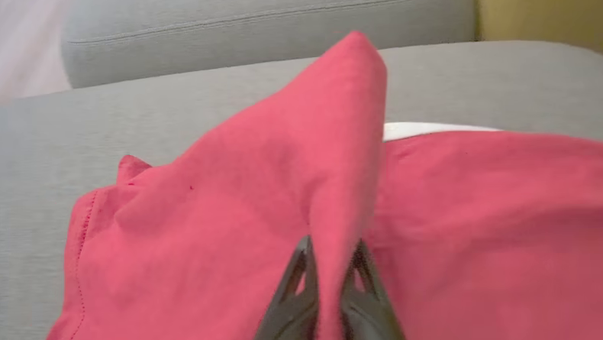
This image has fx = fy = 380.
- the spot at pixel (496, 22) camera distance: 0.441 metres
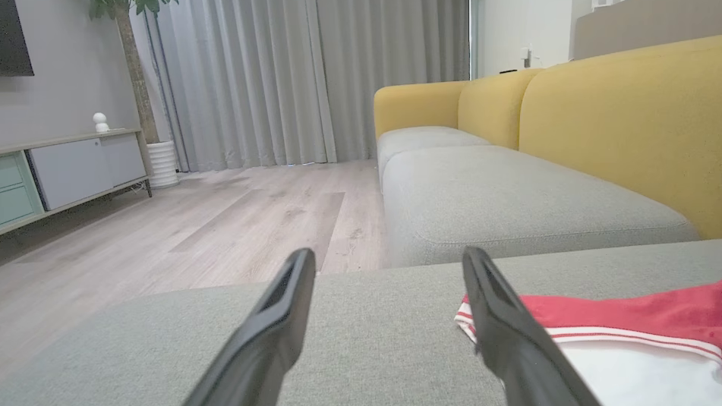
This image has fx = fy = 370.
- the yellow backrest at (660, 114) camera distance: 0.774 metres
